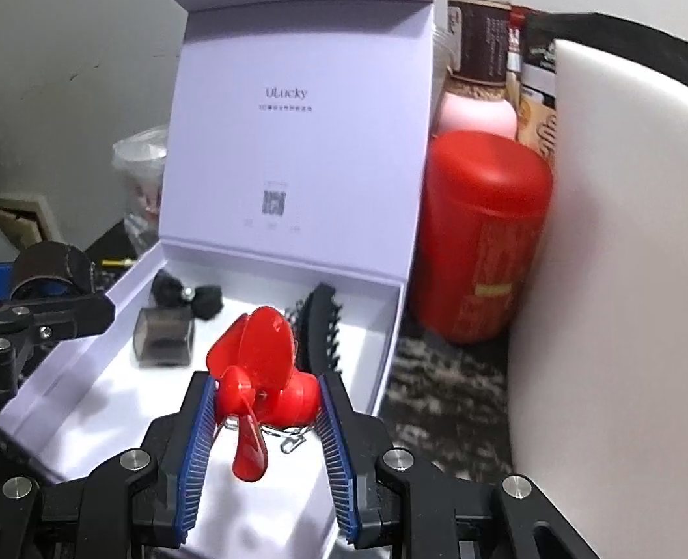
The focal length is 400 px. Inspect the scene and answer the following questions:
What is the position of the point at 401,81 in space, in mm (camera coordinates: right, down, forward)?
(48, -146, 273)

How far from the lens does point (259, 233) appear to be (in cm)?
31.6

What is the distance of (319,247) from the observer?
30.8cm

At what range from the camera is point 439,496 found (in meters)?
0.070

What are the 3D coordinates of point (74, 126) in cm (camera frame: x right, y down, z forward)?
(-48.7, -29.1, 58.2)

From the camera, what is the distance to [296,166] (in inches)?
11.81

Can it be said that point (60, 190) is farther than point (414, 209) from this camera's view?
Yes

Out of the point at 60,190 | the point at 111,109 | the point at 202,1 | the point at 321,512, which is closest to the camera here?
the point at 321,512

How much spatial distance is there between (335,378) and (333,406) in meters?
0.013

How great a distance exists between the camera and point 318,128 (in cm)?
29.1

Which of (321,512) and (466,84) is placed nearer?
(321,512)

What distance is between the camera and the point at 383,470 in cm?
7.9

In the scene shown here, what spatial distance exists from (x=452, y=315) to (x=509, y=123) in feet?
0.595

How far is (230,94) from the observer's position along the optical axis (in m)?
0.301

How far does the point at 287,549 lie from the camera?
19.7cm

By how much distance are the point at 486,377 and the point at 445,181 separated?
0.157 meters

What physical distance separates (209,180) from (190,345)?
138 millimetres

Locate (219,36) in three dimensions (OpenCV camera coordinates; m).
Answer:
(-0.101, -0.217, 0.295)

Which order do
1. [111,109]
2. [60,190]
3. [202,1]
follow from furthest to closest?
[60,190] > [111,109] > [202,1]

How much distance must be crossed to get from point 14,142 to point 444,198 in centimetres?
92.7

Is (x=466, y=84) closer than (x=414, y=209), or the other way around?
(x=414, y=209)

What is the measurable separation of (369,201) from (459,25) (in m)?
0.181

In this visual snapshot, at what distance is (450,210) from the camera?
26.7 cm
